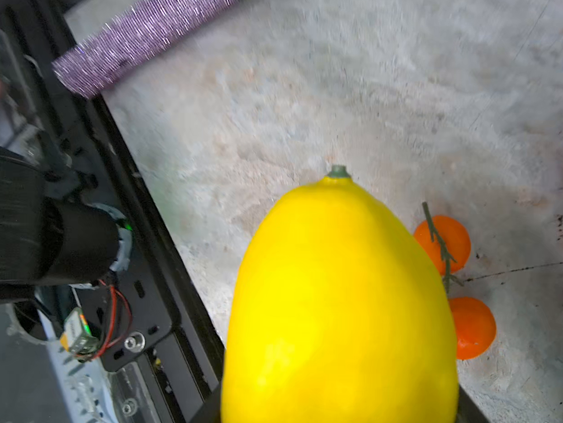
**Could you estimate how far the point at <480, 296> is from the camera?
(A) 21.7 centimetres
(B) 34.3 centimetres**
A

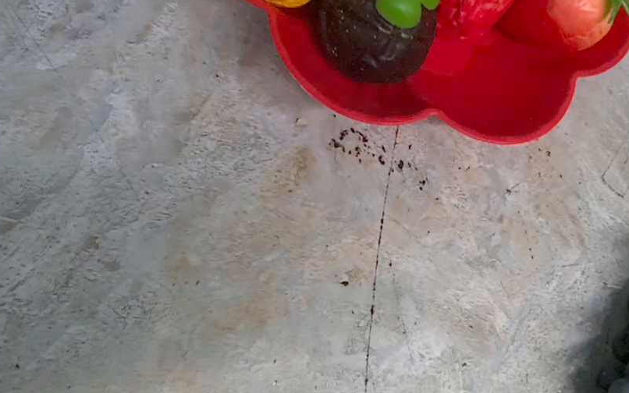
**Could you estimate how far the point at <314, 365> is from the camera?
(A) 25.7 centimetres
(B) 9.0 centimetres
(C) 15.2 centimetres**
A

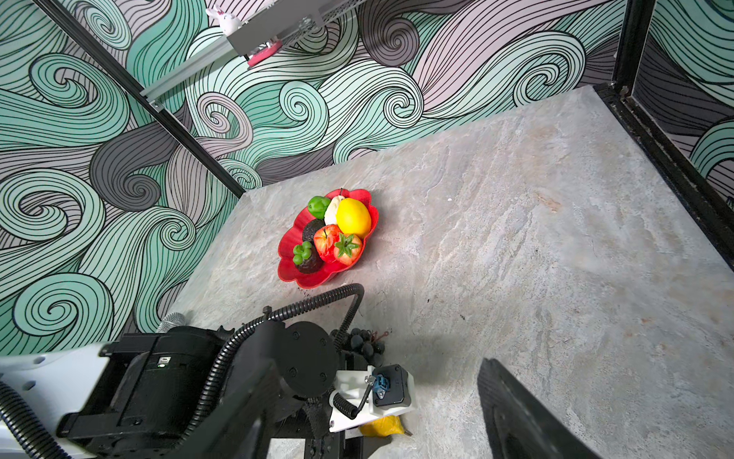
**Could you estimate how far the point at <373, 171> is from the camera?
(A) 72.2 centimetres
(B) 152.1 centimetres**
A

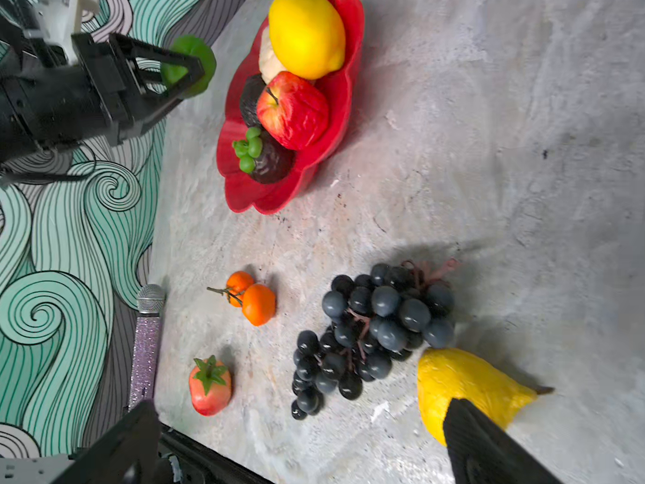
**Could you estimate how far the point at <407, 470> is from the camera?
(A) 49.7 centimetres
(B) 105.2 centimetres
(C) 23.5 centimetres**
C

